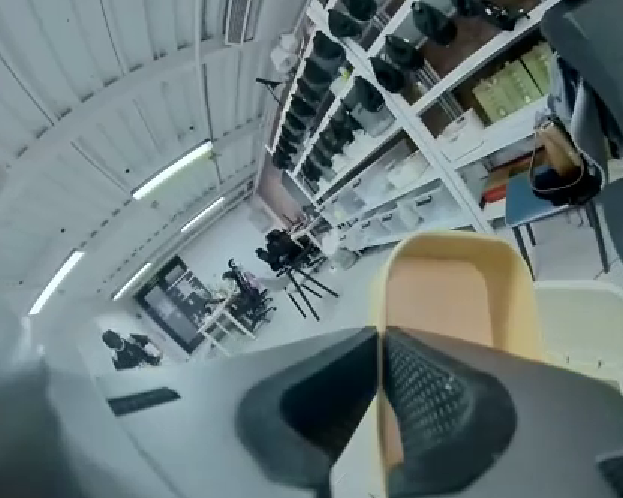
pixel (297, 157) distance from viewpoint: 259.6 cm.
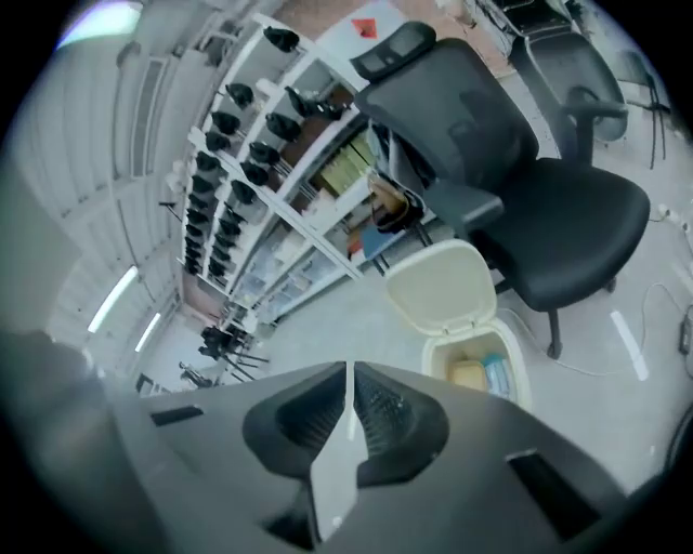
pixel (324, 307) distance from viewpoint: 180.1 cm.
